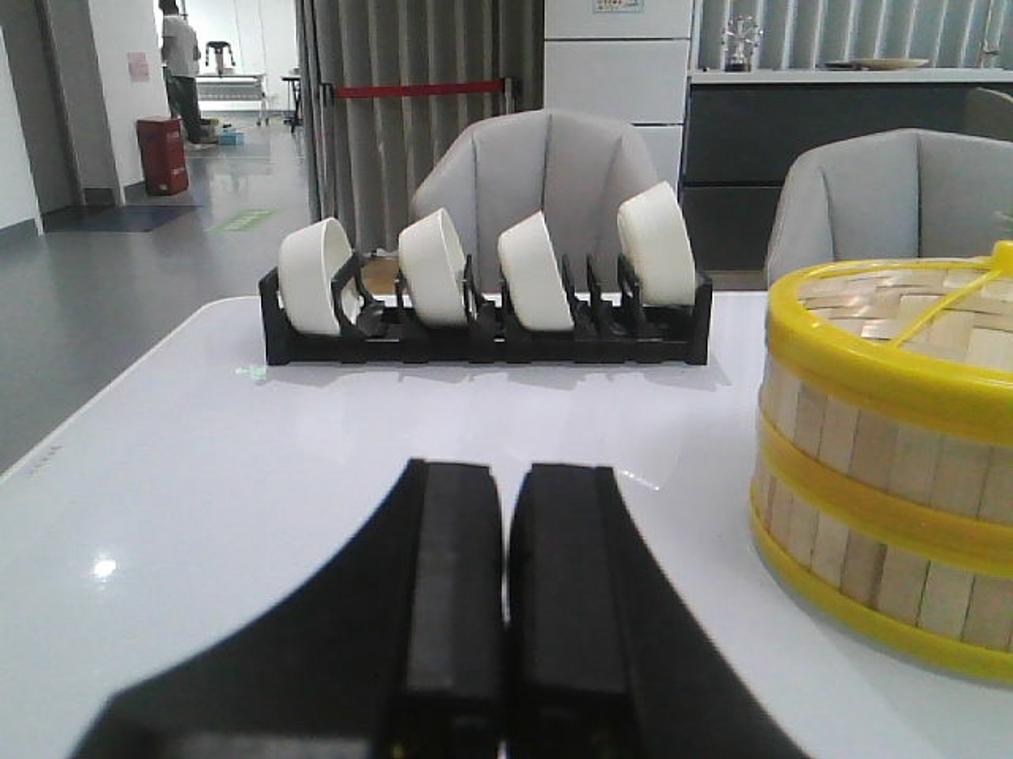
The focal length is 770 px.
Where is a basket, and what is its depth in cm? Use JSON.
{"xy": [884, 475], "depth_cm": 35.3}
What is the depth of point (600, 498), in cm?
10.4
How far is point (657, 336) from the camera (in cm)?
70.6
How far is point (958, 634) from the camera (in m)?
0.351
